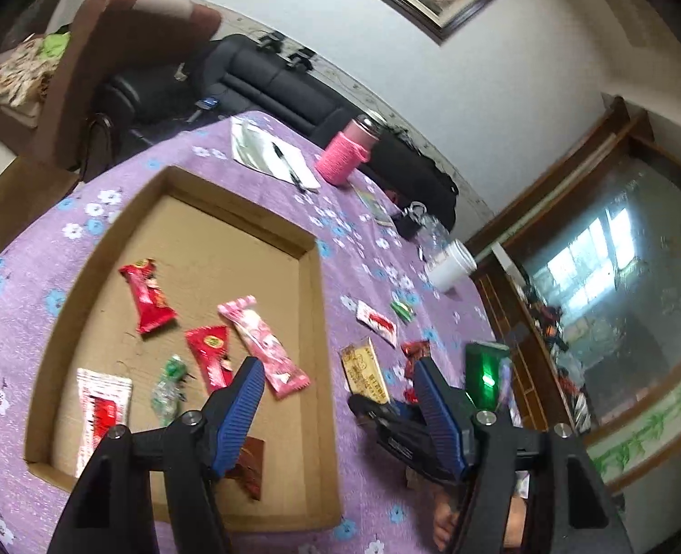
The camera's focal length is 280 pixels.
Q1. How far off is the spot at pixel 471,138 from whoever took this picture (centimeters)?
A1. The camera is 151.7 cm from the spot at pixel 471,138.

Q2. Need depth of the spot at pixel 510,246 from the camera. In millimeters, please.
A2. Looks like 1439 mm.

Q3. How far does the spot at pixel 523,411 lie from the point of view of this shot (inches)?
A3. The depth is 34.3 in.

